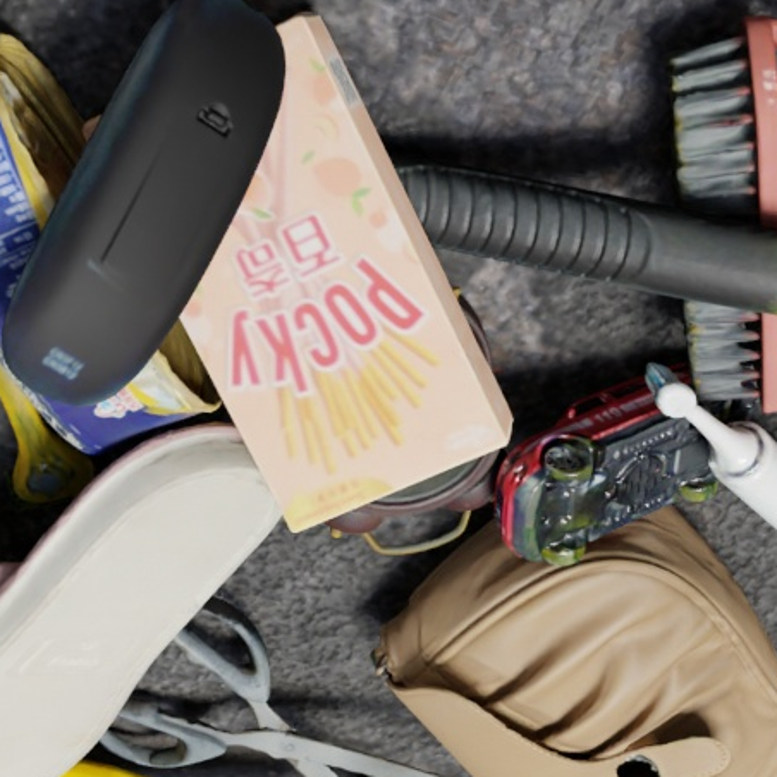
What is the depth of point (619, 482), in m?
0.597
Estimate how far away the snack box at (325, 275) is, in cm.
53.1
